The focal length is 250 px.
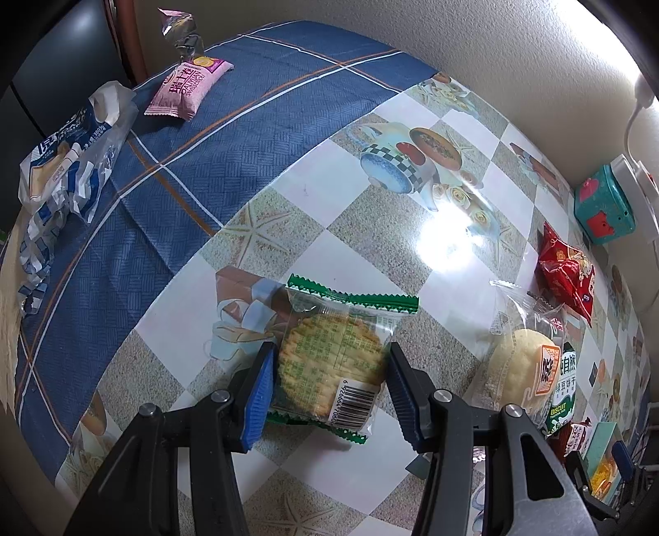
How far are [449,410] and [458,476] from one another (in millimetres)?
25

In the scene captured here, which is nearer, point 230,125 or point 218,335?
point 218,335

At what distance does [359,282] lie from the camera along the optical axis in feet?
0.462

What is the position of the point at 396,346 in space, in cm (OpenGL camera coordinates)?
(3.1, -2.8, -10.8)

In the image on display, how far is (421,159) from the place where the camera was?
175mm

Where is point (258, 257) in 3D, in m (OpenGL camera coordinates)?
(-0.039, 0.014, -0.137)

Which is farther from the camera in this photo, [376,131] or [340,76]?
[340,76]

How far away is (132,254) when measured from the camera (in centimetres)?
12.6

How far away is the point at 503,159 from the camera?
199 millimetres

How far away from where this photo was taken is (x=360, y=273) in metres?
0.142

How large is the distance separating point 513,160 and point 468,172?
0.101 metres

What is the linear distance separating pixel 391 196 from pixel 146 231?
6.53 inches

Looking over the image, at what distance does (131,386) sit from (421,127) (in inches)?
11.71

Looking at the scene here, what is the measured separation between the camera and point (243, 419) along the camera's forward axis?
0.217 ft

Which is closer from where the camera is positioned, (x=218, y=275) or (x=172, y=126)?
(x=218, y=275)

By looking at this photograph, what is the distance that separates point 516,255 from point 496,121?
20.2 centimetres

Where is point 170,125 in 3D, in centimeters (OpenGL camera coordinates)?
(-14.0, 14.0, -15.9)

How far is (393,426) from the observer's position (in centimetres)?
12.1

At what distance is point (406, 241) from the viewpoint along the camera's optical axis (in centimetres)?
15.2

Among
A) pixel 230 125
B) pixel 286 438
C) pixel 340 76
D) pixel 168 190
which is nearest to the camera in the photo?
pixel 286 438

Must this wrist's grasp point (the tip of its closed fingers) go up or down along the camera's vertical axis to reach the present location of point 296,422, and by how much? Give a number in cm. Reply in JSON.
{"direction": "down", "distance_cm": 3.2}

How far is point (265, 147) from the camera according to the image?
0.521 feet

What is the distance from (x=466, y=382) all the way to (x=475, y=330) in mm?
34

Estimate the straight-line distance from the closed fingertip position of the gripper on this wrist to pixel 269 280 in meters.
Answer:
0.048

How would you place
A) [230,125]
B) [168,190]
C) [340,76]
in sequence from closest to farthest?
[168,190]
[230,125]
[340,76]

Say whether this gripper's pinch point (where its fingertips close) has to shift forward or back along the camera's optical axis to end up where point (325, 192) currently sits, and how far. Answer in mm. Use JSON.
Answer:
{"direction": "forward", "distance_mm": 23}

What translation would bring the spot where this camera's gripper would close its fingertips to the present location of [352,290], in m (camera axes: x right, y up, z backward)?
(0.013, 0.031, -0.009)
